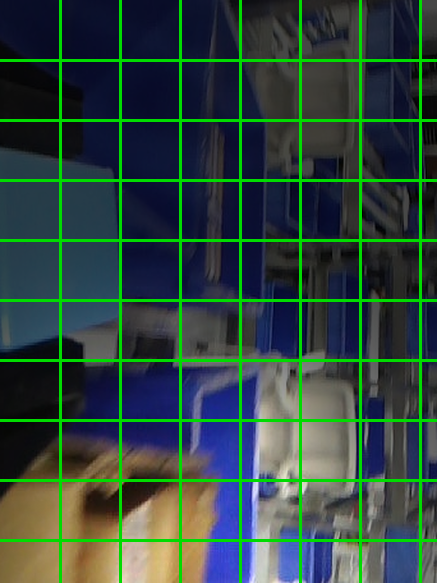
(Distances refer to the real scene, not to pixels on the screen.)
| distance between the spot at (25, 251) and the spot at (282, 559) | 271.2 centimetres |
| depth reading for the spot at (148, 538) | 54.4 centimetres |
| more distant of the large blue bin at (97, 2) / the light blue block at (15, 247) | the large blue bin |
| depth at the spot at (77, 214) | 10.6 centimetres |
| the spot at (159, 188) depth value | 59.7 centimetres |
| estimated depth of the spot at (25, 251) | 9.3 centimetres |
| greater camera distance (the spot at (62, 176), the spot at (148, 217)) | the spot at (148, 217) |
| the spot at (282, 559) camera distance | 257.7 centimetres |
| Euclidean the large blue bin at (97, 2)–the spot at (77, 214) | 61.5 centimetres |
